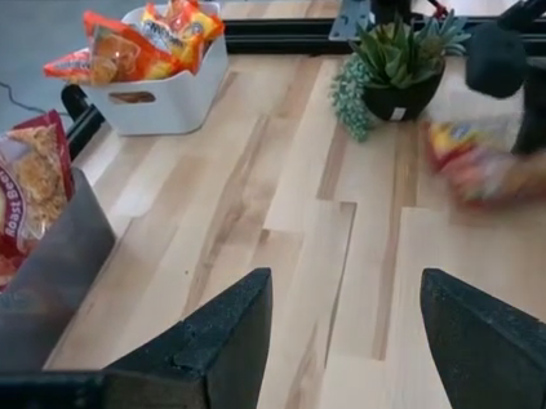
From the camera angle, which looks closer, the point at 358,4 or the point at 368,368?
the point at 368,368

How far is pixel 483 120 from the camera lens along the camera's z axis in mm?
454

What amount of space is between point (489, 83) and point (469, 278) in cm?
15.8

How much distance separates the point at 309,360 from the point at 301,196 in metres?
0.172

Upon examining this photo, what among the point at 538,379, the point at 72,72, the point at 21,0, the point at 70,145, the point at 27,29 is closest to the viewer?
the point at 538,379

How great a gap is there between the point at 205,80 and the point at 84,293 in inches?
11.47

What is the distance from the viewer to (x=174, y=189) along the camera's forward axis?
18.69 inches

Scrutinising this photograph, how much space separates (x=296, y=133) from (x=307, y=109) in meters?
0.048

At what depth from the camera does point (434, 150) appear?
43.5cm

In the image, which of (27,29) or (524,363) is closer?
(524,363)

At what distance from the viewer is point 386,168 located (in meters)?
0.437

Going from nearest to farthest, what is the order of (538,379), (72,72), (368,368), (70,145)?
(538,379) < (368,368) < (72,72) < (70,145)

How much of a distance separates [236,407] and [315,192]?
1.198ft

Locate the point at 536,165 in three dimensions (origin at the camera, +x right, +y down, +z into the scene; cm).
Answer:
(25.9, -3.8, 38.9)

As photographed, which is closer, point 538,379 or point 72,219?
point 538,379

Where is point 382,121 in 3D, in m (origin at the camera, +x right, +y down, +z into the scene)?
(0.130, -0.098, 0.486)

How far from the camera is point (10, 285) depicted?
1.045ft

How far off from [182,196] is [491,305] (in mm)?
410

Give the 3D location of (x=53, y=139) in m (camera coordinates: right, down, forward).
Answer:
(-0.193, -0.057, 0.386)

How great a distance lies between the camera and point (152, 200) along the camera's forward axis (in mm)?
468

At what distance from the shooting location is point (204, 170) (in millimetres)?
486

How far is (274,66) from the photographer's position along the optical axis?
1.986ft

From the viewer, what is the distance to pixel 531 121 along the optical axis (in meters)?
0.353
